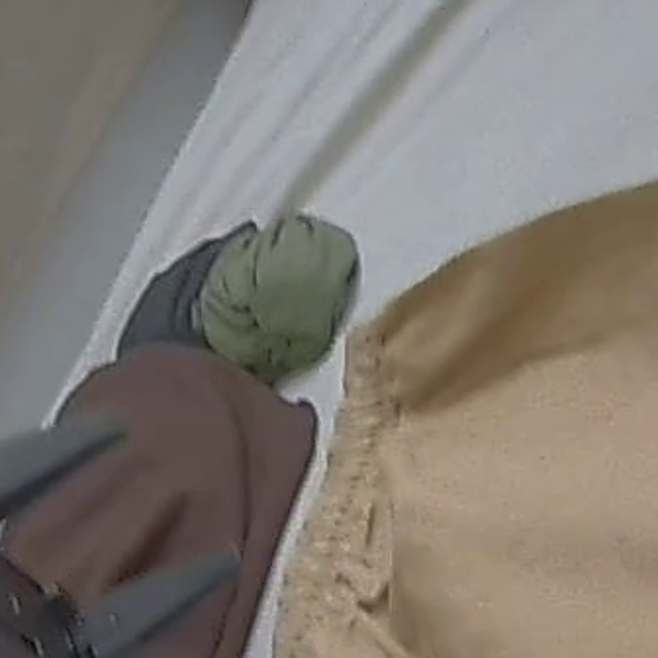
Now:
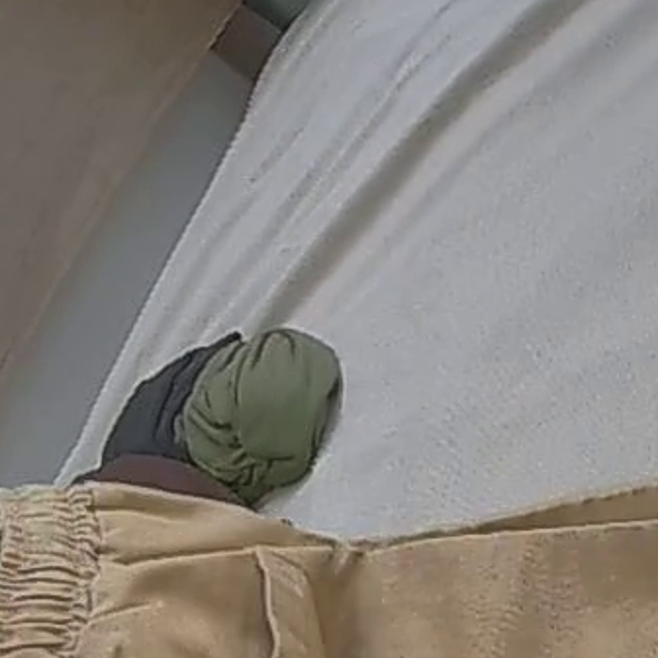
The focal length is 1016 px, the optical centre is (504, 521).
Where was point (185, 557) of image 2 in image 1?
moved
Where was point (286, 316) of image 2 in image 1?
[302, 202]
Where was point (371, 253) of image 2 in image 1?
[386, 138]
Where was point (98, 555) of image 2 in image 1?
moved
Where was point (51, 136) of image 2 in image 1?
[53, 41]
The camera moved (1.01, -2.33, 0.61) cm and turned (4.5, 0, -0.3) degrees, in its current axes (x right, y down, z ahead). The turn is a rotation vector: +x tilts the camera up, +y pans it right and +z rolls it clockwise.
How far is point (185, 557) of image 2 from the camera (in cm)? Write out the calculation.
Match in image 1: it moved, so can't triangulate
Depth by eye ≈ 28.5 cm
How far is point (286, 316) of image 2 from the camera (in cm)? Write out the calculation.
Match in image 1: (302, 202)
Lens distortion: too large to triangulate
Depth by eye ≈ 69.6 cm
